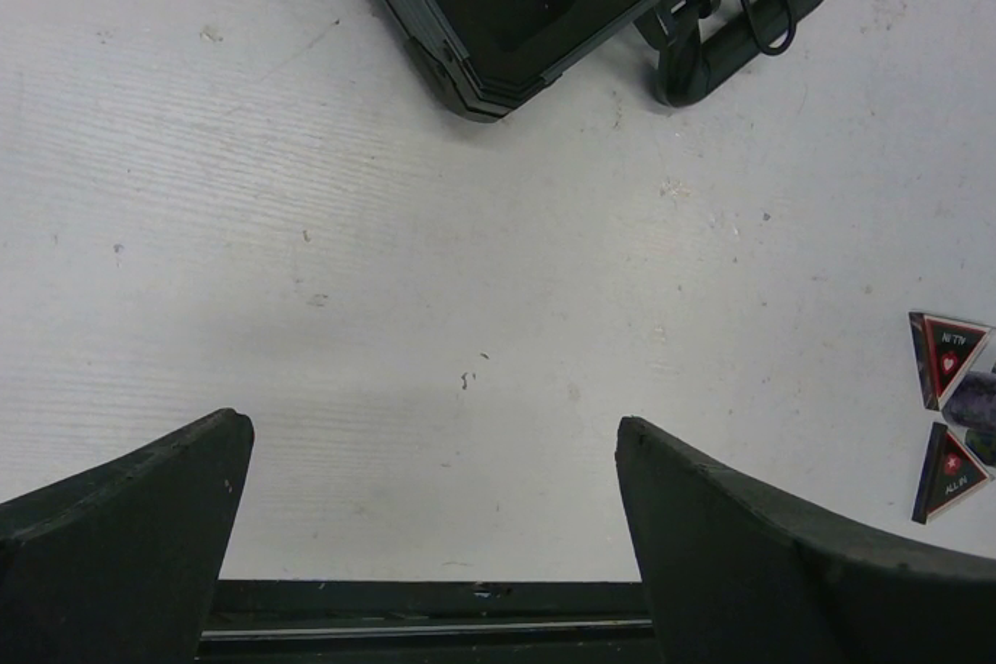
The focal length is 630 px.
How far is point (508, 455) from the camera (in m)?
0.333
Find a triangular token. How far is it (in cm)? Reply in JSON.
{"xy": [948, 339], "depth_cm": 40.8}
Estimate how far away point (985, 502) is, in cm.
45.2
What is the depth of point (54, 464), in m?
0.270
